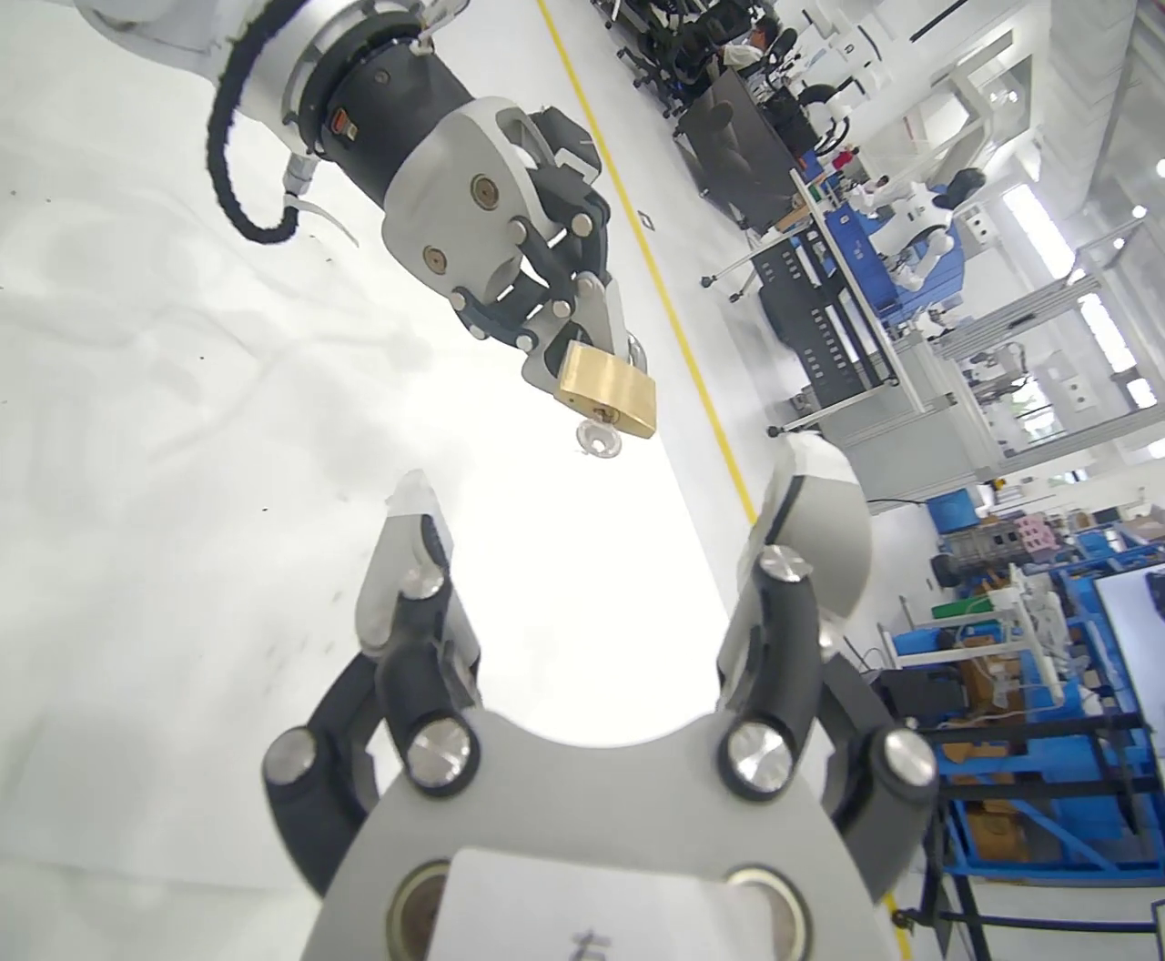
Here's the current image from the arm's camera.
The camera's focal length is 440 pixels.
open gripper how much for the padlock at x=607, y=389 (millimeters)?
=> roughly 31 mm
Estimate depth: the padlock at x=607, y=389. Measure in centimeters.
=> roughly 19.2 cm
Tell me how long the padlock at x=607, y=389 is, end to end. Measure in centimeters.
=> roughly 4.7 cm
